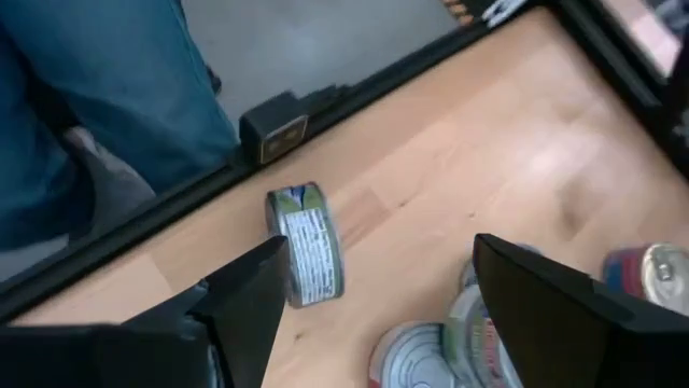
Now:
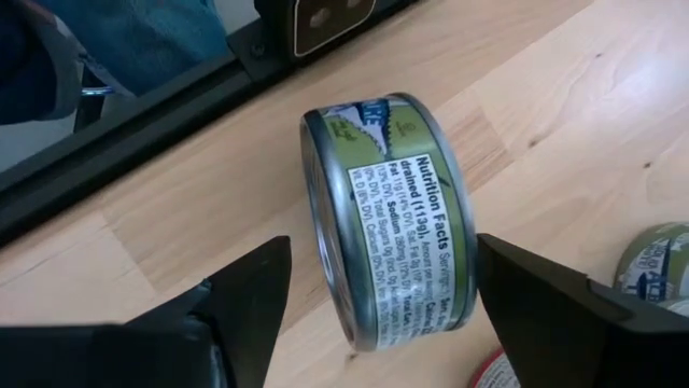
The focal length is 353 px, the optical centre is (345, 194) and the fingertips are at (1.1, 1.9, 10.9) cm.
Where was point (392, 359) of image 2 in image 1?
[324, 336]
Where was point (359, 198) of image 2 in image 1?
[289, 226]
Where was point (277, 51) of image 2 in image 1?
[250, 161]
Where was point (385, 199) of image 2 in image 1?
[300, 226]
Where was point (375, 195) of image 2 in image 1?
[296, 224]
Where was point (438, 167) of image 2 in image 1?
[323, 212]
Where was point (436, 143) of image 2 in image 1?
[323, 203]
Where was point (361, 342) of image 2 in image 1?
[295, 301]
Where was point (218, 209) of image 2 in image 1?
[216, 248]
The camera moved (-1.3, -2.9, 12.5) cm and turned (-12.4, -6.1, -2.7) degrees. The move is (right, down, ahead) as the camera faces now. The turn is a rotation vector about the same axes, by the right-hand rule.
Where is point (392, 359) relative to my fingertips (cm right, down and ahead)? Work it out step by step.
Same point in image 1: (324, 336)
Lens distortion: small
Without the rotation = (324, 336) rotated by (12.4, 6.1, 2.7) degrees = (357, 253)
Shift in y = 253 - 359 = -106 px
Pixels from centre = 253 - 194 = 59 px
Depth = (focal length * move down - pixels from centre * move ahead) / shift = (353 * (-2.9) - 59 * 12.5) / (-106) = (-1023.7 - 737.5) / (-106) = -1761.2 / (-106) = 16.6 cm
Right of the camera = (x - centre x) * depth / focal length = (392 - 345) * 16.6 / 353 = 2.2 cm
Down from the camera = (y - centre y) * depth / focal length = (359 - 194) * 16.6 / 353 = 7.8 cm
Offset = (right, down, depth) - fingertips = (2.2, 7.8, 16.6) - (1.1, 1.9, 10.9) = (1.1, 5.9, 5.7) cm
If I closed now, would that point be between the fingertips? no
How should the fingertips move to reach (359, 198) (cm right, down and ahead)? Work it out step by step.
Same point in image 1: (289, 226)
Lens distortion: small
Without the rotation = (289, 226) rotated by (12.4, 6.1, 2.7) degrees = (327, 148)
Shift in y = 148 - 198 = -50 px
Pixels from centre = 148 - 194 = -46 px
Depth = (focal length * move down - pixels from centre * move ahead) / shift = (353 * (-2.9) - (-46) * 12.5) / (-50) = (-1023.7 - (-575)) / (-50) = -448.7 / (-50) = 9.0 cm
Right of the camera = (x - centre x) * depth / focal length = (359 - 345) * 9.0 / 353 = 0.4 cm
Down from the camera = (y - centre y) * depth / focal length = (198 - 194) * 9.0 / 353 = 0.1 cm
Offset = (right, down, depth) - fingertips = (0.4, 0.1, 9.0) - (1.1, 1.9, 10.9) = (-0.7, -1.8, -1.9) cm
If I closed now, would that point be between the fingertips? no
